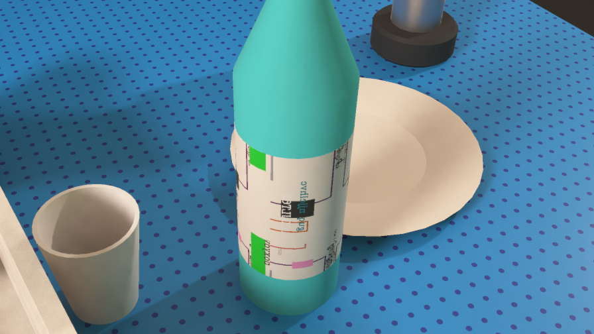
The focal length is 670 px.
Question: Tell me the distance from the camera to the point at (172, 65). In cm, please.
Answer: 74.6 cm

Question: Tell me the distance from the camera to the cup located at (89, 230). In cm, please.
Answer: 48.8 cm

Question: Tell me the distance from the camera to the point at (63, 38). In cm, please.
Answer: 78.3 cm

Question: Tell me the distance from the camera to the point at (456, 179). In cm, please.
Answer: 59.7 cm

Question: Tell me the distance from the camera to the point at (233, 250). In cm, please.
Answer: 54.0 cm

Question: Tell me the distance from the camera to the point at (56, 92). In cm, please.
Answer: 70.0 cm

